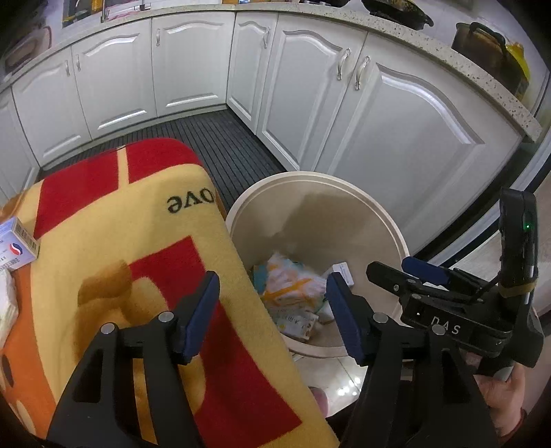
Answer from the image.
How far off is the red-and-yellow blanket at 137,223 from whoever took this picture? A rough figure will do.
15 centimetres
